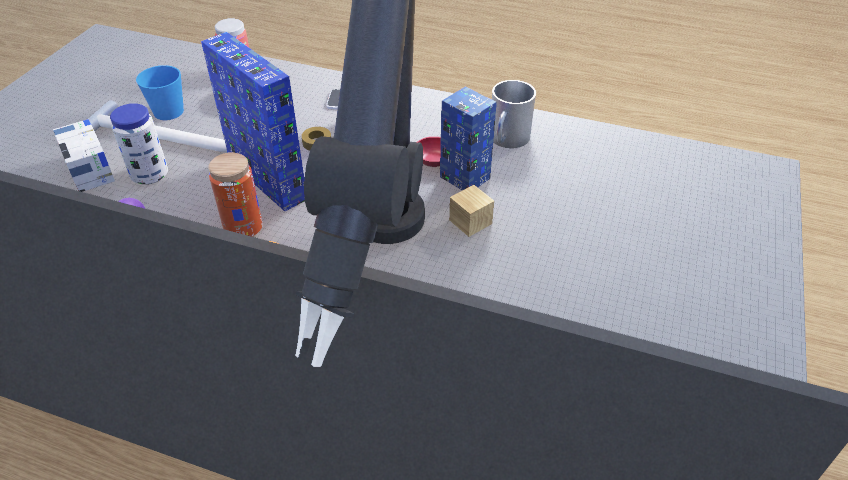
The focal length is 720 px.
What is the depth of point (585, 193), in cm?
135.7
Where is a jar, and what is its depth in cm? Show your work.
Location: (138, 143)
Opposite edges: (125, 104), (152, 183)
Apparent size = √((152 - 125)² + (183 - 104)²) = 83 px
Actual size ≈ 15.2 cm
Distance = focal length × actual size / apparent size = 720 × 15.2 / 83 = 131.9 cm
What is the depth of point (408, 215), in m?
1.260
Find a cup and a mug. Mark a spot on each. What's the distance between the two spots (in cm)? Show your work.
Cup: pixel (164, 97), depth ≈ 147.9 cm
Mug: pixel (513, 114), depth ≈ 140.0 cm
Difference across the image ≈ 71.2 cm
Depth difference = 147.9 - 140.0 = 7.9 cm
Straight-line distance = √(difference across the image² + depth difference²) = √(71.2² + 7.9²) = 71.6 cm
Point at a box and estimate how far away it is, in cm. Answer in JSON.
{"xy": [84, 155], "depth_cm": 132.2}
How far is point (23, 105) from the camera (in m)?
1.566
